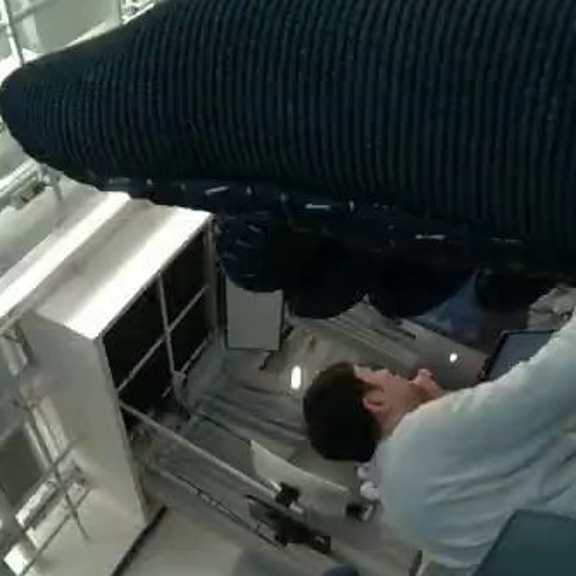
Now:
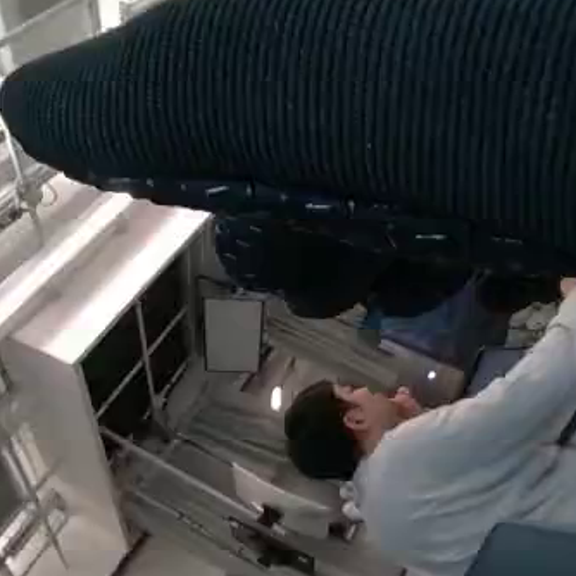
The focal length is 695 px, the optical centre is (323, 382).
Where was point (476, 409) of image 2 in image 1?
[497, 394]
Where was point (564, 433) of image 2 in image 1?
out of view
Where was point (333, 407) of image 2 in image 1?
[353, 388]
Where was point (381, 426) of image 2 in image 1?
[401, 408]
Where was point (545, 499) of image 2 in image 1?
[567, 486]
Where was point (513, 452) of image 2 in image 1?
[534, 438]
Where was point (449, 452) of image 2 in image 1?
[469, 437]
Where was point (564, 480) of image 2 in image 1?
out of view
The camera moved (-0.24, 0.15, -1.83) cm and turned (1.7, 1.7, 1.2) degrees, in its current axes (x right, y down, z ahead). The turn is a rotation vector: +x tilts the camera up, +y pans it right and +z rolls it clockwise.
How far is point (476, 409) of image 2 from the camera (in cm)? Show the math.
In image 1: (497, 394)
Lens distortion: small
Without the rotation = (497, 394) rotated by (-1.7, -1.7, -1.2) degrees = (476, 411)
Shift in y = 411 - 409 = 2 px, too small to triangulate
Estimated depth ≈ 126.5 cm
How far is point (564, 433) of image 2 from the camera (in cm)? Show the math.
In image 1: out of view, so can't triangulate
Estimated depth ≈ 148.5 cm
